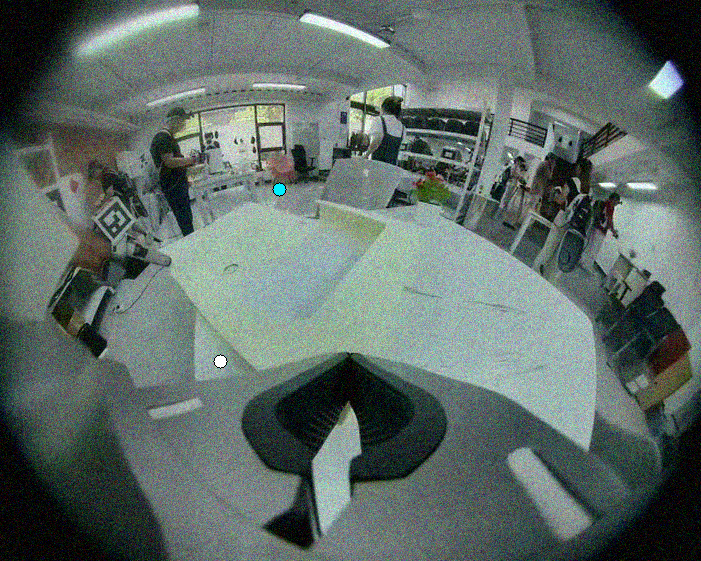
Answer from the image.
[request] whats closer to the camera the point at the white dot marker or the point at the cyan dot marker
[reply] the point at the white dot marker
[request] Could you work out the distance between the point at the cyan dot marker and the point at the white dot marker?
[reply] 503.7 cm
